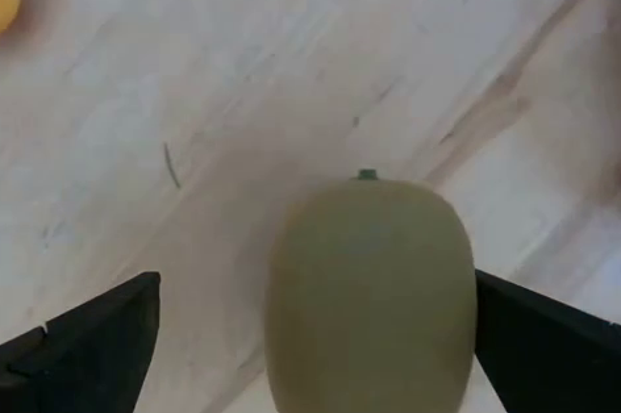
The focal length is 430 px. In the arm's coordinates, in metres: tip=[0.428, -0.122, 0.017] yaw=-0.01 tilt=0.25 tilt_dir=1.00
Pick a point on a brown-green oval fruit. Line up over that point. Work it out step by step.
Brown-green oval fruit: at (371, 313)
Going straight down, the gripper lands at: (307, 285)
Error right in the picture: about 0.010 m
Error up in the picture: about 0.000 m
Picture right, in the arm's axes = (cos(yaw), sin(yaw)) = (cos(-0.01), sin(-0.01)) = (1.000, -0.010)
Picture up, in the arm's axes = (-sin(yaw), cos(yaw)) = (0.010, 1.000)
Move = error right * picture right + error up * picture up = 0.010 * (1.000, -0.010) + 0.000 * (0.010, 1.000) = (0.010, 0.000) m
Goal = tip + move = (0.428, -0.122) + (0.010, 0.000) = (0.438, -0.122) m
Distance to move = sqrt(0.010^2 + 0.000^2) = 0.010 m
Lined up before the move (within 0.02 m)? 0.010 < 0.02, so yes
